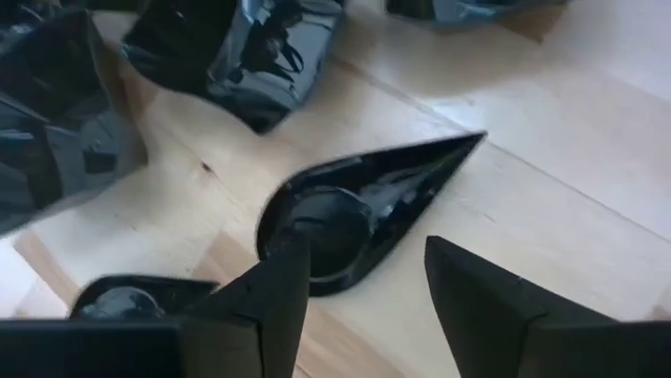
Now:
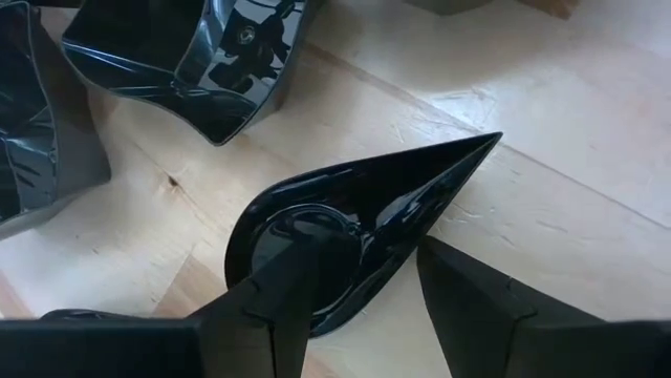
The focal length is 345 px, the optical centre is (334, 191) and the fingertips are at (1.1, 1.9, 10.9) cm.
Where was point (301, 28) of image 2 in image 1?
[330, 42]
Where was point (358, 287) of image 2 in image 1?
[365, 257]
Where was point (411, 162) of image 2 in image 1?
[414, 154]
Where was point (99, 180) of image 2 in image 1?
[138, 165]
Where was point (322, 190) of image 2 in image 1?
[341, 175]
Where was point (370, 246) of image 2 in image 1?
[377, 224]
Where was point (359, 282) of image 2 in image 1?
[366, 253]
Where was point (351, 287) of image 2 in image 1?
[359, 257]
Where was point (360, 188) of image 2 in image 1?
[372, 175]
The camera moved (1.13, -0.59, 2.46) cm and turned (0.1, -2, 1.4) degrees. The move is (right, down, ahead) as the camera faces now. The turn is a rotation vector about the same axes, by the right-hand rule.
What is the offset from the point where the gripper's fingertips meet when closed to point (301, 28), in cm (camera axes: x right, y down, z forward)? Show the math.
Same point in image 1: (330, 42)
Lens distortion: small
Without the rotation = (330, 42) rotated by (-0.1, 2, -1.4) degrees = (338, 43)
Parallax in x = 338 − 301 = 37 px
Pixels from centre = 338 − 334 = 4 px
Depth = (focal length × move right − pixels from centre × move ahead) / parallax = (345 × 1.13 − 4 × 2.46) / 37 = (389.85 − 9.84) / 37 = 380.01 / 37 = 10.3 cm
Right of the camera = (x − centre x) × depth / focal length = (301 − 334) × 10.3 / 345 = -1.0 cm
Down from the camera = (y − centre y) × depth / focal length = (28 − 191) × 10.3 / 345 = -4.9 cm
Offset = (right, down, depth) − fingertips = (-1.0, -4.9, 10.3) − (1.1, 1.9, 10.9) = (-2.1, -6.8, -0.6) cm
Between the fingers? no
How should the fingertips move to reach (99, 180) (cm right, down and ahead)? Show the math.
Same point in image 1: (138, 165)
Lens distortion: small
Without the rotation = (138, 165) rotated by (-0.1, 2, -1.4) degrees = (153, 171)
Parallax in x = 153 − 99 = 54 px
Pixels from centre = 153 − 334 = -181 px
Depth = (focal length × move right − pixels from centre × move ahead) / parallax = (345 × 1.13 − (-181) × 2.46) / 54 = (389.85 − (-445.26)) / 54 = 835.11 / 54 = 15.5 cm
Right of the camera = (x − centre x) × depth / focal length = (99 − 334) × 15.5 / 345 = -10.6 cm
Down from the camera = (y − centre y) × depth / focal length = (180 − 191) × 15.5 / 345 = -0.5 cm
Offset = (right, down, depth) − fingertips = (-10.6, -0.5, 15.5) − (1.1, 1.9, 10.9) = (-11.7, -2.4, 4.6) cm
Between the fingers? no
